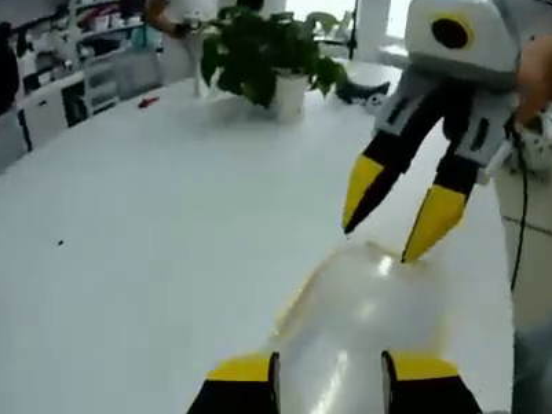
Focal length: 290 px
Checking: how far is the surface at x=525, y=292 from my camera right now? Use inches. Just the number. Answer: 45
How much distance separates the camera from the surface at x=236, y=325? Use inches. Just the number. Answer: 10
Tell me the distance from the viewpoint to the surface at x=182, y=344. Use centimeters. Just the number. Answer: 24
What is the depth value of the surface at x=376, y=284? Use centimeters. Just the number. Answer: 30
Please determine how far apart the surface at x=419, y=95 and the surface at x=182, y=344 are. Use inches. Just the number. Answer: 11
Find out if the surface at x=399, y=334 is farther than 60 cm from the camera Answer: No.
